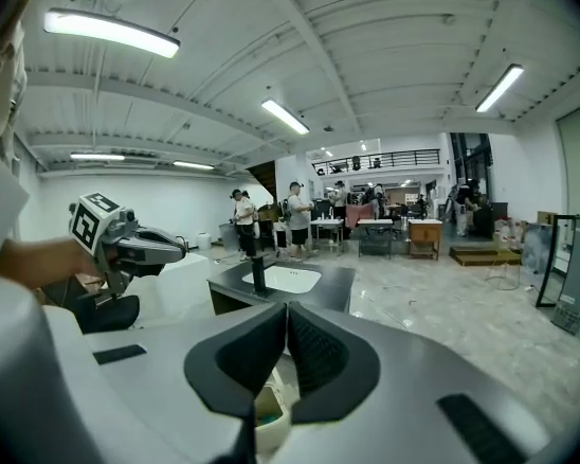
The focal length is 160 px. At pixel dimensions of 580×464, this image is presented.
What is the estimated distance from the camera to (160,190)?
13.629ft

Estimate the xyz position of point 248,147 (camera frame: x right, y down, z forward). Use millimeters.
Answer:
(-1108, -2210, 3871)

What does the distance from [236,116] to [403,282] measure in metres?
3.871

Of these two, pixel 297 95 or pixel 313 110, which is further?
pixel 313 110

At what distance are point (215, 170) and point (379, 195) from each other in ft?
17.384

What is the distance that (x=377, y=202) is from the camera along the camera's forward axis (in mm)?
3835

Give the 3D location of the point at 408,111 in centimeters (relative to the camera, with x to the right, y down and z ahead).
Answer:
(219.3, -222.7, 214.0)

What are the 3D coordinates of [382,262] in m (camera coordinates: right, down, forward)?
(1.803, 0.599, 2.864)

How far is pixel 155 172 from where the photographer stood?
3664 millimetres

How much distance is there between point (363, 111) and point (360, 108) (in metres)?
0.151

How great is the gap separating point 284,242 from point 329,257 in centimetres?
121.8

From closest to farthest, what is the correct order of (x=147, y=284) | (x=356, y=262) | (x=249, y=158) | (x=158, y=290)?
1. (x=158, y=290)
2. (x=147, y=284)
3. (x=356, y=262)
4. (x=249, y=158)

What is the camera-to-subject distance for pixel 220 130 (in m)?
2.880

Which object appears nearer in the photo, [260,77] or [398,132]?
[260,77]

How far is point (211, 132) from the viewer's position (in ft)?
9.532

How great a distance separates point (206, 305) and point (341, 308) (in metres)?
2.020

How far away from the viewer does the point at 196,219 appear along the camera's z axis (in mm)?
5195

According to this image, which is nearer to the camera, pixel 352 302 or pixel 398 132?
pixel 352 302

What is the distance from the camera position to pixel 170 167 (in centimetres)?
407.0

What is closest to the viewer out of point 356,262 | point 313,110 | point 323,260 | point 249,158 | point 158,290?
point 158,290

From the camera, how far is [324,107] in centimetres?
232.7

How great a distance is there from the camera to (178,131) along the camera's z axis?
100.85 inches

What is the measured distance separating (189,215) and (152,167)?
1965 millimetres
